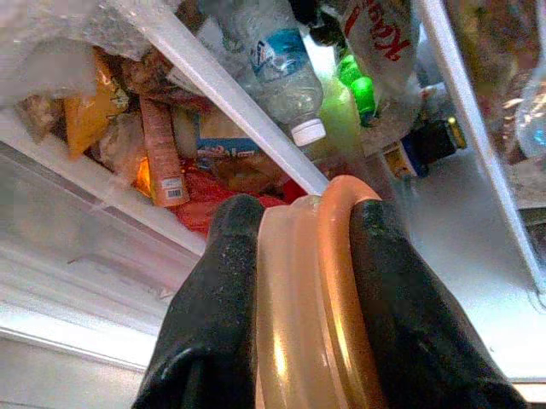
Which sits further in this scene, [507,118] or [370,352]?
[507,118]

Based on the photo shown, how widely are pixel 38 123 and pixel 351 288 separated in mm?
409

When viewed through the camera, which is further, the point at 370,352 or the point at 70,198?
the point at 70,198

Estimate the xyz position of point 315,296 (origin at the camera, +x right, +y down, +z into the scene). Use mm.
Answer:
(8, 20, 73)

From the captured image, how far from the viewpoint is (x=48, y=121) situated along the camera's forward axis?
14.48 inches

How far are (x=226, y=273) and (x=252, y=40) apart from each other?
0.299 metres

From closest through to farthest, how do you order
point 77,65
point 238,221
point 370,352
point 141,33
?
point 370,352 → point 238,221 → point 141,33 → point 77,65

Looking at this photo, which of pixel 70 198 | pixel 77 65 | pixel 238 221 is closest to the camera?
pixel 238 221

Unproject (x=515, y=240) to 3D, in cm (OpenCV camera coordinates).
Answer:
(25.0, 4.0, 36.0)

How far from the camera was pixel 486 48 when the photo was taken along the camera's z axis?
19.8 centimetres

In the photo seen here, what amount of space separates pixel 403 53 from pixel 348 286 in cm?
46.9

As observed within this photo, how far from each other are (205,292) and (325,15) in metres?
0.461

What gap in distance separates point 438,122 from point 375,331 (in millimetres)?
632

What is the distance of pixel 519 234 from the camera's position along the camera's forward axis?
35.4cm

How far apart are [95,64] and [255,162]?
22.6 cm

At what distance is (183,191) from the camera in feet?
1.498

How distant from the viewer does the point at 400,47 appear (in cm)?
45.6

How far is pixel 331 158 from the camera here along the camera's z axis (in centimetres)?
52.5

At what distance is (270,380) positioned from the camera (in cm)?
6.8

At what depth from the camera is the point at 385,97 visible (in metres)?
0.458

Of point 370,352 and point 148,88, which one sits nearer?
point 370,352

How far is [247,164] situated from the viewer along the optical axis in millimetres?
489

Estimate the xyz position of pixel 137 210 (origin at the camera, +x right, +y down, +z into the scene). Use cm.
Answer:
(-18.0, 1.0, 44.7)
